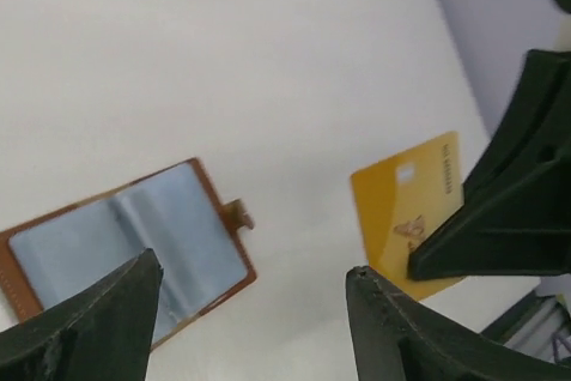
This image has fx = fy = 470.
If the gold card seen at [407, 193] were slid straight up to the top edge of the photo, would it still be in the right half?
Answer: Yes.
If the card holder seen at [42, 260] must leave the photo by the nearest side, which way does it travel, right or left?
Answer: Left.
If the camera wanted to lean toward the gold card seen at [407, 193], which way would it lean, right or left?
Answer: Right.
